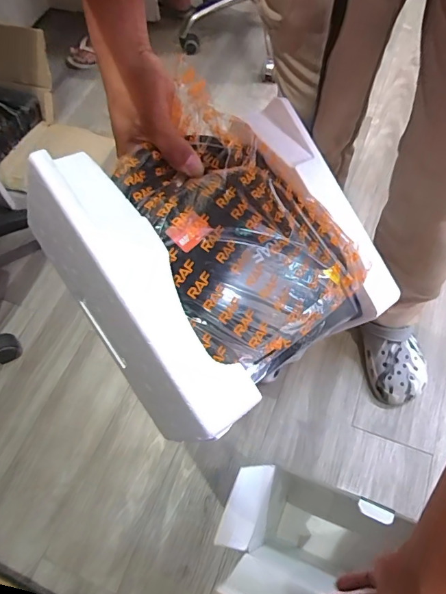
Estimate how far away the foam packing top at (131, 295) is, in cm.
34.7
